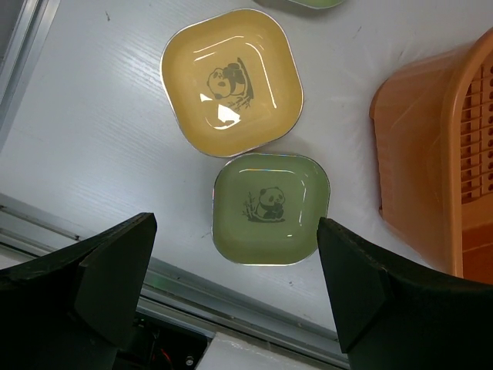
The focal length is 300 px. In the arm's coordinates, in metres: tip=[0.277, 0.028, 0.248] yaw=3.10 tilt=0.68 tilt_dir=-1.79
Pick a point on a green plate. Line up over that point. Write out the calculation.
Green plate: at (269, 209)
Spot straight below the gripper: (214, 160)
Gap right in the image: about 0.072 m
Gap up in the image: about -0.065 m
Image right, in the arm's axes = (cos(yaw), sin(yaw)) = (cos(3.10), sin(3.10)) = (-0.999, 0.042)
Image up, in the arm's axes = (-sin(yaw), cos(yaw)) = (-0.042, -0.999)
Move = gap right * image right + gap up * image up = 0.072 * (-0.999, 0.042) + (-0.065) * (-0.042, -0.999) = (-0.069, 0.068) m
Goal = tip + move = (0.277, 0.028) + (-0.069, 0.068) = (0.208, 0.096) m
Distance to move = sqrt((-0.069)^2 + 0.068^2) = 0.097 m
Lined up to begin with (within 0.02 m)? 0.097 >= 0.02, so no
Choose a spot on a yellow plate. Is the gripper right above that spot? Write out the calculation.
Yellow plate: at (231, 81)
Spot straight below the gripper: (214, 160)
Gap right in the image: about 0.020 m
Gap up in the image: about 0.095 m
Image right, in the arm's axes = (cos(yaw), sin(yaw)) = (cos(3.10), sin(3.10)) = (-0.999, 0.042)
Image up, in the arm's axes = (-sin(yaw), cos(yaw)) = (-0.042, -0.999)
Move = gap right * image right + gap up * image up = 0.020 * (-0.999, 0.042) + 0.095 * (-0.042, -0.999) = (-0.024, -0.094) m
Goal = tip + move = (0.277, 0.028) + (-0.024, -0.094) = (0.253, -0.066) m
Distance to move = sqrt((-0.024)^2 + (-0.094)^2) = 0.097 m
Lined up (within 0.02 m)? 0.097 >= 0.02, so no
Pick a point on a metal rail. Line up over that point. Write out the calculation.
Metal rail: at (231, 297)
Spot straight below the gripper: (214, 160)
Gap right in the image: about 0.021 m
Gap up in the image: about -0.197 m
Image right, in the arm's axes = (cos(yaw), sin(yaw)) = (cos(3.10), sin(3.10)) = (-0.999, 0.042)
Image up, in the arm's axes = (-sin(yaw), cos(yaw)) = (-0.042, -0.999)
Move = gap right * image right + gap up * image up = 0.021 * (-0.999, 0.042) + (-0.197) * (-0.042, -0.999) = (-0.013, 0.198) m
Goal = tip + move = (0.277, 0.028) + (-0.013, 0.198) = (0.264, 0.226) m
Distance to move = sqrt((-0.013)^2 + 0.198^2) = 0.198 m
Lined up to begin with (within 0.02 m)? 0.198 >= 0.02, so no
